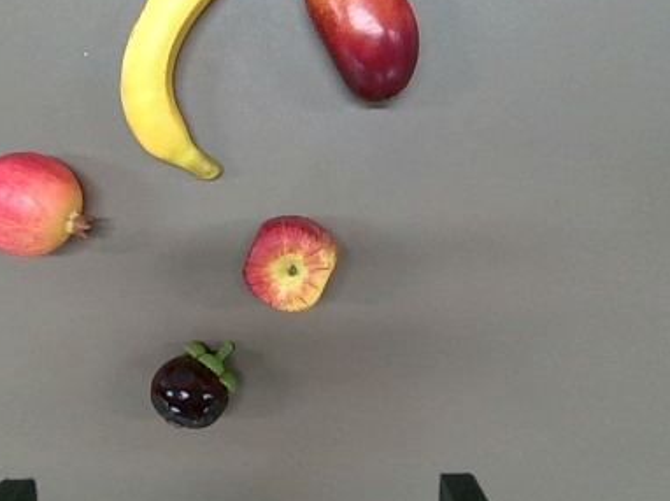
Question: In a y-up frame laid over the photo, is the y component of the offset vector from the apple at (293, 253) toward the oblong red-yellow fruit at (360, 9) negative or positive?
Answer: positive

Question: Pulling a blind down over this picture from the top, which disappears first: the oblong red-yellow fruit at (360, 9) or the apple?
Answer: the oblong red-yellow fruit

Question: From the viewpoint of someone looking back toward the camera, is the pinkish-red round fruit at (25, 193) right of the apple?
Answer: yes

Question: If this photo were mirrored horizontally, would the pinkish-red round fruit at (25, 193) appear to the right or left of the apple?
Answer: right

